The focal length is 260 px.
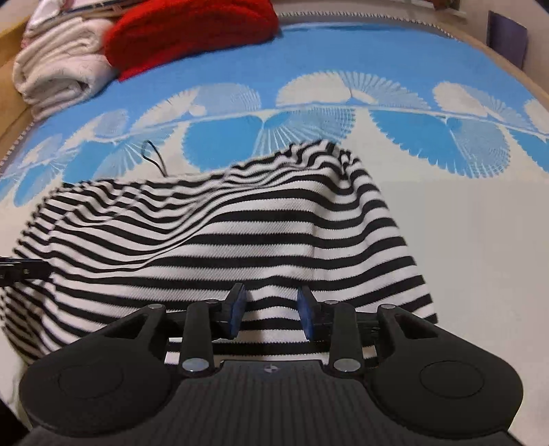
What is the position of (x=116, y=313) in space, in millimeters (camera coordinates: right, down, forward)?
(-120, 64, 162)

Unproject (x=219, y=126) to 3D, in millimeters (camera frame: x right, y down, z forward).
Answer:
(-89, -170, 392)

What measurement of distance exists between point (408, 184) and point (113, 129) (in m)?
0.59

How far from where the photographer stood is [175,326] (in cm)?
8.7

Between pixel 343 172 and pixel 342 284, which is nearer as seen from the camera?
pixel 342 284

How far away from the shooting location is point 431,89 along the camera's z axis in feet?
1.29

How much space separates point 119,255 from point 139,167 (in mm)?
216

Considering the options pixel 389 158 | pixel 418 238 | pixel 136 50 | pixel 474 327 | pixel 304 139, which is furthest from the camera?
pixel 136 50

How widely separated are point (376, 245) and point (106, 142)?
542mm

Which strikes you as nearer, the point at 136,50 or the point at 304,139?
the point at 304,139

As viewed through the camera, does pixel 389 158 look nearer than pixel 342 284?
No

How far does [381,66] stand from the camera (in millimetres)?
466

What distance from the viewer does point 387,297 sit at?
0.16m

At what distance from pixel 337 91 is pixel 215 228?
0.37 m

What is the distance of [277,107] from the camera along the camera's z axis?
0.40 m

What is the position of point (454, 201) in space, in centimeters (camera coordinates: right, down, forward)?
(21.1, -3.3, 24.5)

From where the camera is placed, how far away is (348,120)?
35.2 centimetres

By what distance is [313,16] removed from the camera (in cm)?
82.8

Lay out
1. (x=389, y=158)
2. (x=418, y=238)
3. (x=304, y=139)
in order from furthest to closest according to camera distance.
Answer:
(x=304, y=139) → (x=389, y=158) → (x=418, y=238)

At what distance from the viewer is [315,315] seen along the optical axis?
0.10 metres

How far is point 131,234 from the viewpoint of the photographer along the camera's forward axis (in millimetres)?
218

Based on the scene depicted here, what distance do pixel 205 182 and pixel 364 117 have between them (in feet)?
0.87

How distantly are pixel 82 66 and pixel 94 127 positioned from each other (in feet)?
1.29
